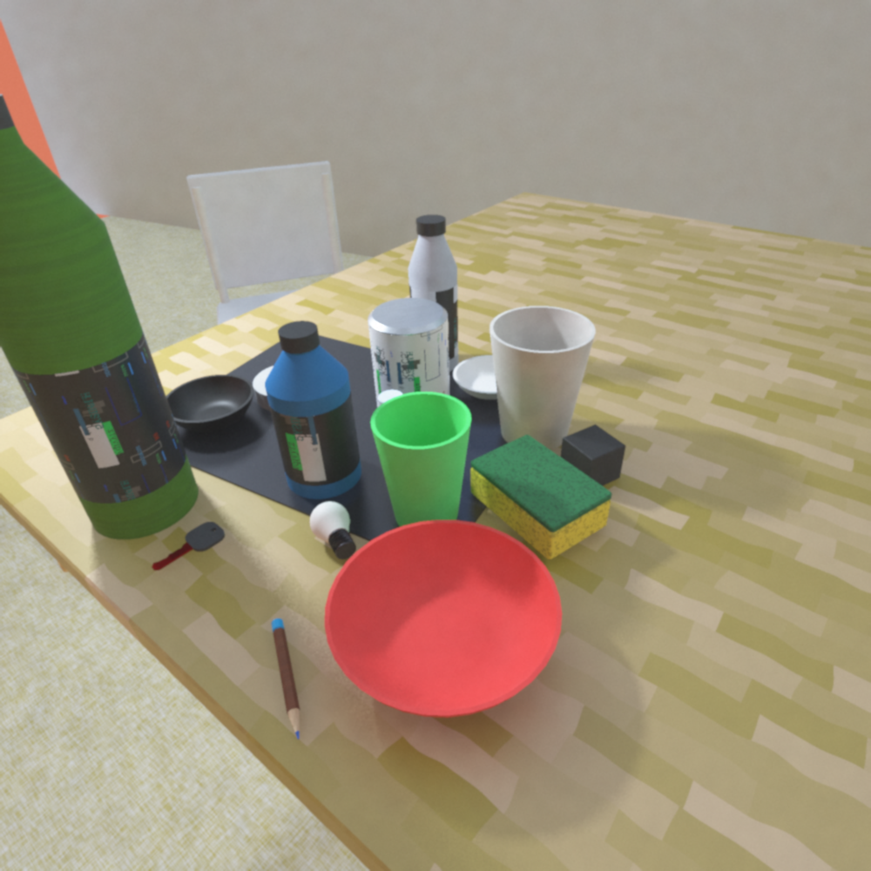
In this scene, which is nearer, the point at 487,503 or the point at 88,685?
the point at 487,503

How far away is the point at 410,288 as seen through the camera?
640mm

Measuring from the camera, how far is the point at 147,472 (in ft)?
1.533

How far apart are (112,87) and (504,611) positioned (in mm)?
4621

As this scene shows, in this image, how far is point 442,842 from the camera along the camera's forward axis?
1.012ft

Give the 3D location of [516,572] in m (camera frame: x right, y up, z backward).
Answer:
(0.056, -0.095, -0.419)

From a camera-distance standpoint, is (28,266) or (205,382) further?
(205,382)

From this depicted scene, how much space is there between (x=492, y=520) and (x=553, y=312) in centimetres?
20.2

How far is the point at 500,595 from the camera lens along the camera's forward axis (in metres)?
0.421

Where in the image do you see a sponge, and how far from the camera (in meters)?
(540, 495), 0.462 meters

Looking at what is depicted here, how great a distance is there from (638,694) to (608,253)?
777mm

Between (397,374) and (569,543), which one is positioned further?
(397,374)

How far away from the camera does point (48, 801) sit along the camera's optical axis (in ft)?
3.899

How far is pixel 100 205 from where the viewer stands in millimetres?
4485

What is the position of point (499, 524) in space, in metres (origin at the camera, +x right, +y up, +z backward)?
(0.052, -0.072, -0.491)

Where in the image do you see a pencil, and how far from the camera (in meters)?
[286, 674], 0.380 meters

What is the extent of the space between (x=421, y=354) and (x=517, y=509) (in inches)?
6.77

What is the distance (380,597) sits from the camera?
42.1 centimetres

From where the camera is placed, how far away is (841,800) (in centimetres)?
31.8
